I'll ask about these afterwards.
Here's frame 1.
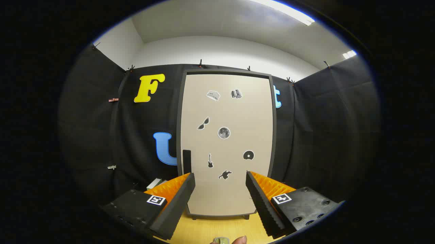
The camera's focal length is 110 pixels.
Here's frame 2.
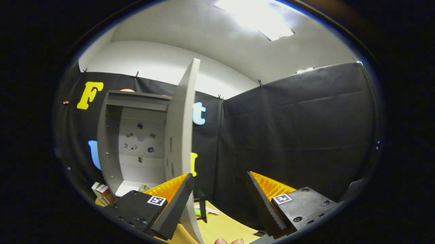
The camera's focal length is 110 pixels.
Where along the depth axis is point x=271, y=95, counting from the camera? 76.1 centimetres
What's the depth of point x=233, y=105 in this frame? 111.7 centimetres
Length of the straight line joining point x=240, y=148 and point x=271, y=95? 56.9 centimetres
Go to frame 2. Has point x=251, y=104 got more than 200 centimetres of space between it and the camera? no
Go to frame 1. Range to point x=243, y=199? 36.9 centimetres
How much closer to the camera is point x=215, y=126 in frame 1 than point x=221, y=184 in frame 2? 57.8 centimetres
